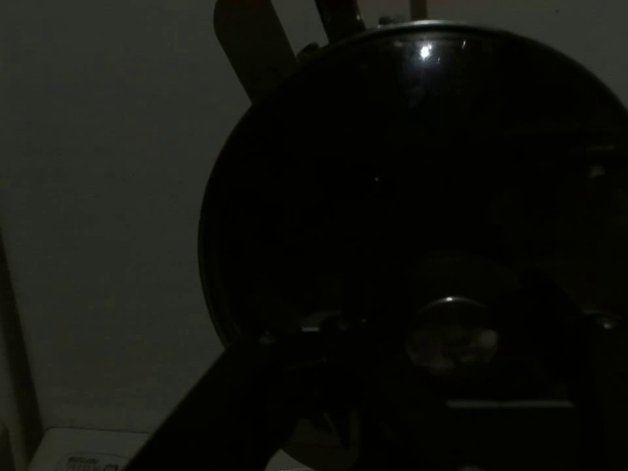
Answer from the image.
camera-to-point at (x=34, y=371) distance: 40 centimetres
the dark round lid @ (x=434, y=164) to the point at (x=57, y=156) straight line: 26 centimetres
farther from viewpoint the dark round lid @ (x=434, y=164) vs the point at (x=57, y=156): The point at (x=57, y=156)
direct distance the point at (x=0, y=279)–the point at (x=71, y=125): 14 centimetres
